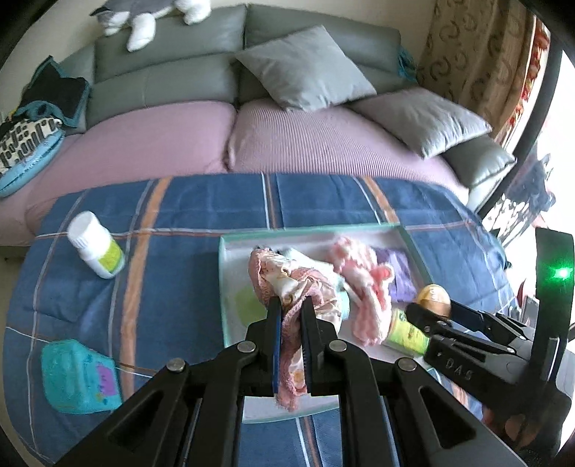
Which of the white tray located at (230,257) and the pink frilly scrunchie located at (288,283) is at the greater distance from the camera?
the white tray
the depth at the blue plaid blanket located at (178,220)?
337 mm
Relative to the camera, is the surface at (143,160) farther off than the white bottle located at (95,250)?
yes
